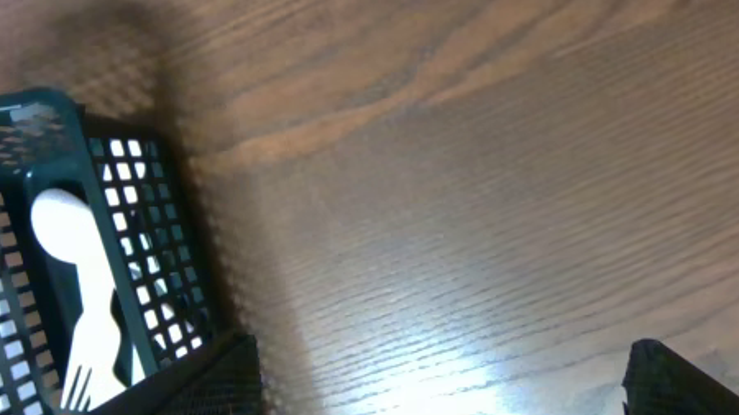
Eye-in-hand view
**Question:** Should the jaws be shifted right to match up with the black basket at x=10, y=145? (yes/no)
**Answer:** No.

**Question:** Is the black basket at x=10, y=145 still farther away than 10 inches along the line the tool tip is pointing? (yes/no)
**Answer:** No.

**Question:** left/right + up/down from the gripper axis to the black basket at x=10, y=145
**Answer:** 8.9 inches left / 1.0 inches down.

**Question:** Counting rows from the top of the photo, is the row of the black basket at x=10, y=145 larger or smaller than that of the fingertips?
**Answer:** Smaller.

